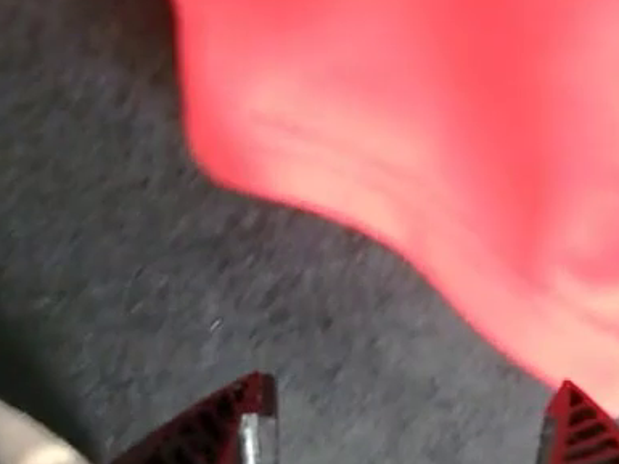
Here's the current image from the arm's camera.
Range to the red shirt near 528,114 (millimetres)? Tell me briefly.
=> The depth is 144mm.
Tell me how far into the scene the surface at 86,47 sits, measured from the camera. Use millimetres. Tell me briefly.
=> 150mm or so.
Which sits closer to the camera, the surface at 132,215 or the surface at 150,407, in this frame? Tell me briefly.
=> Looks like the surface at 132,215.
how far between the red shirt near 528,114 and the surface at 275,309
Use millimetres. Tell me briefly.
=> Estimated: 71mm.
